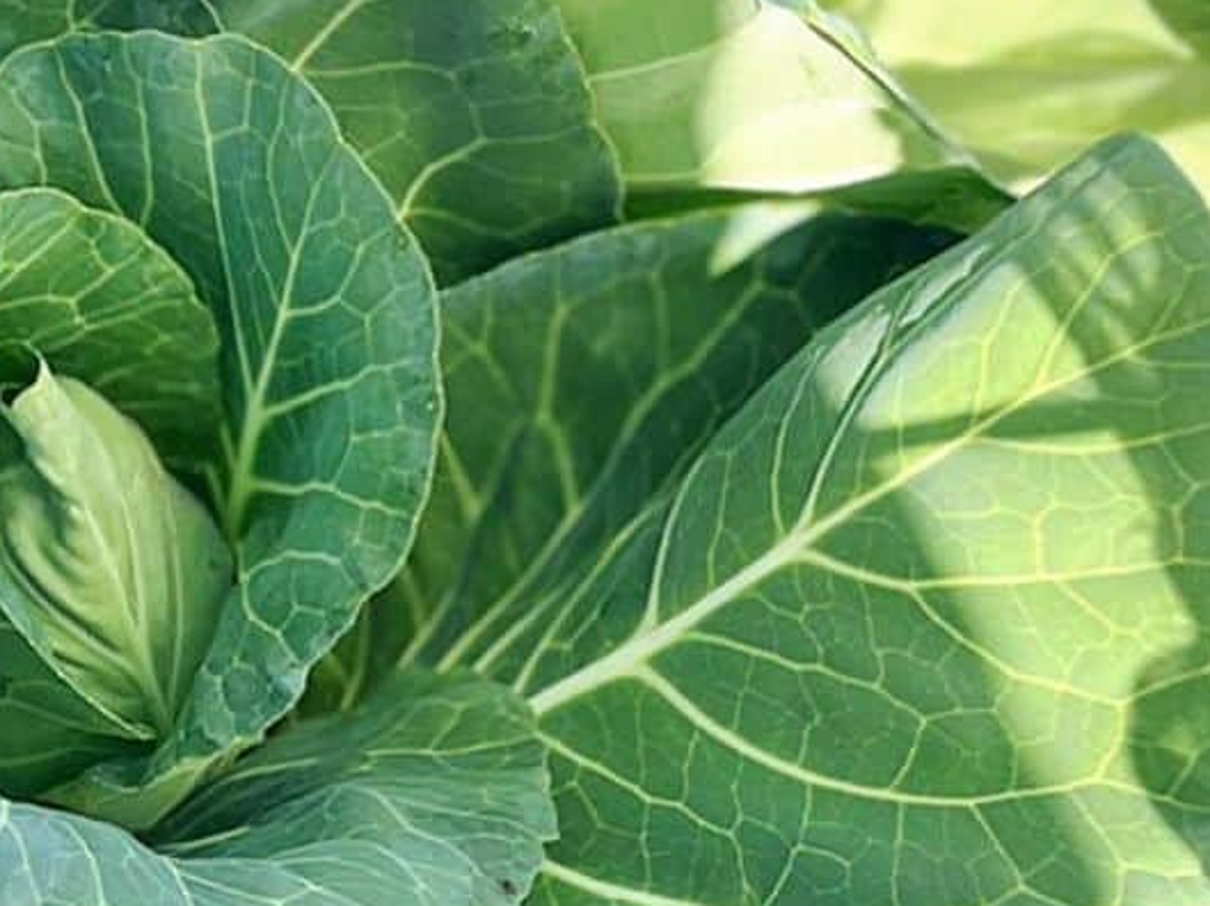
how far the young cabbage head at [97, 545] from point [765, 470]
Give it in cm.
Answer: 14.8 centimetres
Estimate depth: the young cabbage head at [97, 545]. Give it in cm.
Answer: 83.2 centimetres
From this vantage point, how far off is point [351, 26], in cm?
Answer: 88.8 centimetres
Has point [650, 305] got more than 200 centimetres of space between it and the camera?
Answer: no
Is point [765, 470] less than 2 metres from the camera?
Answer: yes
